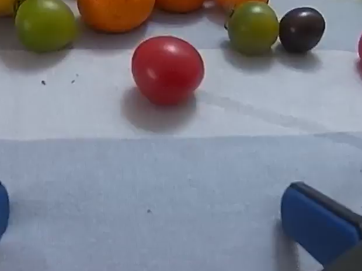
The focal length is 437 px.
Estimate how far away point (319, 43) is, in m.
0.233
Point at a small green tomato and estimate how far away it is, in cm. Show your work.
Position in the image: (45, 23)
Endpoints: (15, 29), (76, 17)
Apparent span = √((76 − 15)² + (29 − 17)²) = 62 px
Actual span ≈ 3.0 cm
Depth = focal length × actual span / apparent span = 437 × 3.0 / 62 = 21.1 cm
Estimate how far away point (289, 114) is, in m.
0.190
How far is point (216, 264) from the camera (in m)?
0.136
